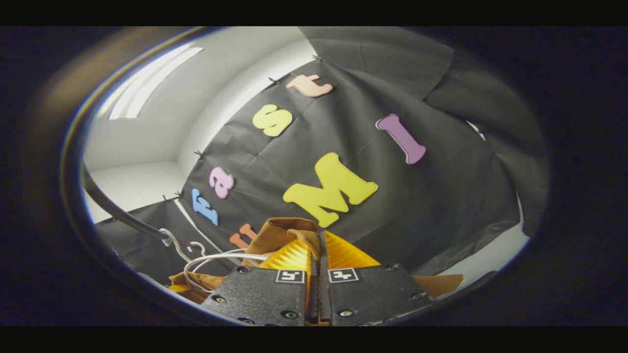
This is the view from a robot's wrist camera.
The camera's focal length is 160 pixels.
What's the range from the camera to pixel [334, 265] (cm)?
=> 9.3 cm
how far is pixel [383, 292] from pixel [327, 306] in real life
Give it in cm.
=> 2.7 cm
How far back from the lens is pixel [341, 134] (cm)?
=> 71.9 cm
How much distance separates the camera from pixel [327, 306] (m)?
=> 0.056 m
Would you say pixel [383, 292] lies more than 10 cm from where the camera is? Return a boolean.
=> false
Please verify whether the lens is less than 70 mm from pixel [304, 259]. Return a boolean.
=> false
